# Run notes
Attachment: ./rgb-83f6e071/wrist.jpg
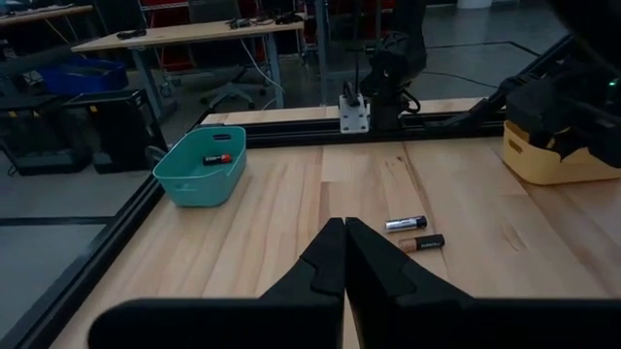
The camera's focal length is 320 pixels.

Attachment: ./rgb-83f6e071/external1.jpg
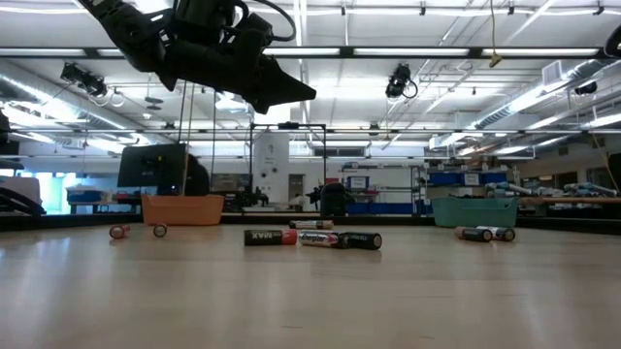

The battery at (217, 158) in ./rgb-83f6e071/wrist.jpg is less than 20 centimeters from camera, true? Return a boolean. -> False
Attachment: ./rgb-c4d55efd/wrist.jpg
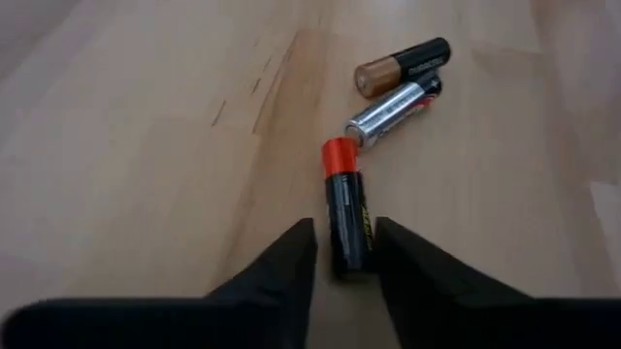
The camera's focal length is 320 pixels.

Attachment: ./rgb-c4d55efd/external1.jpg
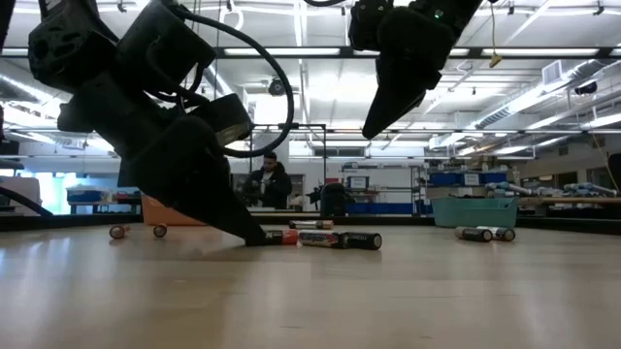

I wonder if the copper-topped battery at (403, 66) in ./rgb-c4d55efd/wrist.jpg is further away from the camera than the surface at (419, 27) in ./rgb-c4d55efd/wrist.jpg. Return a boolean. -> False
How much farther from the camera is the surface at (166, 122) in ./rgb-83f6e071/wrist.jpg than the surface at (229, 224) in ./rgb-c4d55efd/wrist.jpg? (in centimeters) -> 286.3 centimeters.
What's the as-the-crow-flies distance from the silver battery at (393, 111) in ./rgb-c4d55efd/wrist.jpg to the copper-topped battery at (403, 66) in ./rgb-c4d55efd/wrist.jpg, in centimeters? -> 2.7 centimeters.
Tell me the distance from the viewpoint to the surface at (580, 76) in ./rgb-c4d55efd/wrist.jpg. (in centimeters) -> 16.2 centimeters.
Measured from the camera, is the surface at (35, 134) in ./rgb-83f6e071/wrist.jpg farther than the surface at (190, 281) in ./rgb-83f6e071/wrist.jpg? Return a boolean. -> True
